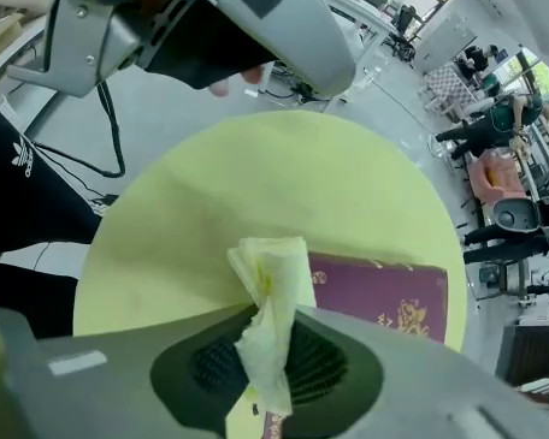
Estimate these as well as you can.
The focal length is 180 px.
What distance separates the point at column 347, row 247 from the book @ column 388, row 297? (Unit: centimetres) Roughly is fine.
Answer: approx. 7 cm
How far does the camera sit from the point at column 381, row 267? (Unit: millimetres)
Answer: approx. 144 mm
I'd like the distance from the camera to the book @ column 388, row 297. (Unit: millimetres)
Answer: approx. 138 mm
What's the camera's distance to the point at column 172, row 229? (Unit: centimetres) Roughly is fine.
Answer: approx. 15 cm
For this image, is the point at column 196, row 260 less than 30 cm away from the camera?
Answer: yes
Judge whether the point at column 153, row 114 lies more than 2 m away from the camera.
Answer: no
